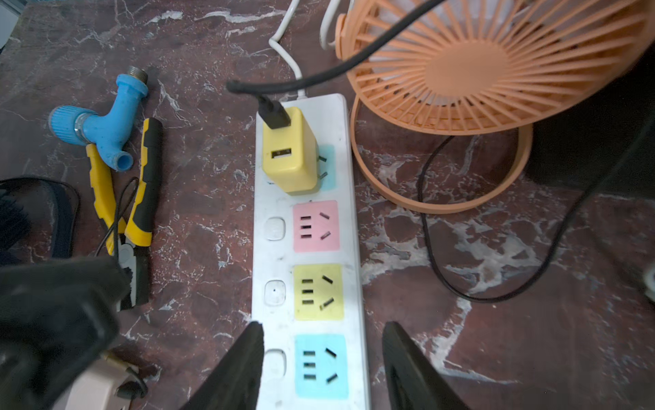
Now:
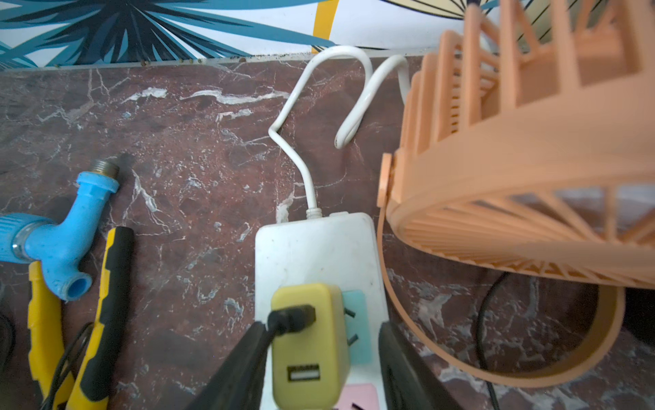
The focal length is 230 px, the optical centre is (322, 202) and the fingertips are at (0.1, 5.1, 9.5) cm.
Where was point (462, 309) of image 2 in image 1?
[411, 171]
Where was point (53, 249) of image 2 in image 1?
[104, 131]
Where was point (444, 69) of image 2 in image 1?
out of view
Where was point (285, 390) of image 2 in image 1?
[269, 162]
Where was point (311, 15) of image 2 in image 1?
out of view
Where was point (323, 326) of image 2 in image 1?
[294, 129]
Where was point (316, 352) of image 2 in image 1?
[289, 141]
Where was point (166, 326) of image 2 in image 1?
[190, 190]
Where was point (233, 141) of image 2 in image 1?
[240, 53]
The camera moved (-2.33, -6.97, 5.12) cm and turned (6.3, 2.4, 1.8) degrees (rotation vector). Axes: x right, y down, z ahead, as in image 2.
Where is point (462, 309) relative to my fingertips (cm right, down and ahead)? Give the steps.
Same point in image 1: (411, 171)
Lens distortion: small, but non-square pixels can throw off triangulation
Estimated depth ≈ 14.8 cm
Right of the camera ≈ 9.1 cm
Down from the camera ≈ 6.4 cm
Offset = (right, down, depth) − fingertips = (9.1, 6.4, 14.8) − (0.1, 5.1, 9.5) = (9.0, 1.3, 5.3) cm
Would closing now pinch that exact spot? no
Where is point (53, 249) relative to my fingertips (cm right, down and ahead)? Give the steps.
Same point in image 1: (104, 131)
Lens distortion: small, but non-square pixels can throw off triangulation
Estimated depth ≈ 18.3 cm
Right of the camera ≈ -21.4 cm
Down from the camera ≈ 3.5 cm
Offset = (right, down, depth) − fingertips = (-21.4, 3.5, 18.3) − (0.1, 5.1, 9.5) = (-21.5, -1.6, 8.8) cm
Would closing now pinch that exact spot? no
